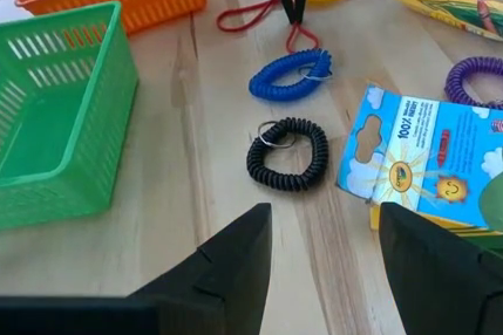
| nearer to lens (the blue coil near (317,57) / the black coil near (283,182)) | black coil |
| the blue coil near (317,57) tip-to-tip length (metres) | 0.06 |
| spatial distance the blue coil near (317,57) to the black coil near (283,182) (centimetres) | 10 |
